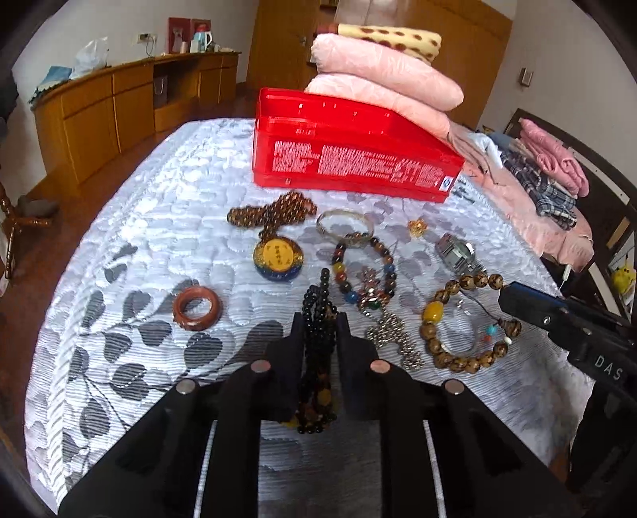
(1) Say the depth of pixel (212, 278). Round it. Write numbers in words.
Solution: Six inches
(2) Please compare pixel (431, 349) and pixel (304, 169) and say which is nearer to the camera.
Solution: Pixel (431, 349)
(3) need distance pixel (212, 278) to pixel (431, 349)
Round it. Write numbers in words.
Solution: Six inches
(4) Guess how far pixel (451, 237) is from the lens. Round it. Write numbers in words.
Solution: Eight inches
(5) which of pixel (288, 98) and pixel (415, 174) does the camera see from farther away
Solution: Pixel (288, 98)
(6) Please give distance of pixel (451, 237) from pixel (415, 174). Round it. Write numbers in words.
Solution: Four inches
